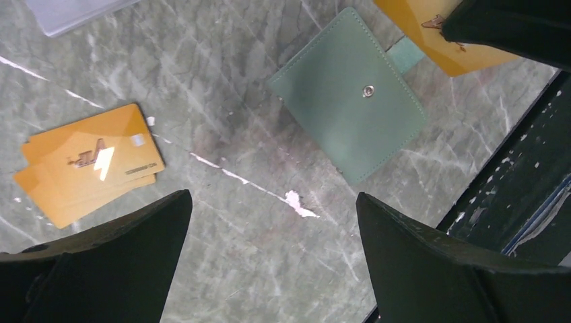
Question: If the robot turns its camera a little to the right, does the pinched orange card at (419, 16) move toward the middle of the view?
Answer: Yes.

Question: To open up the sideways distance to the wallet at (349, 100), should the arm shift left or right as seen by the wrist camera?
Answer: Left.

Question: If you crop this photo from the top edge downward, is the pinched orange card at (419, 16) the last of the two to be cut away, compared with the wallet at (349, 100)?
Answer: No.

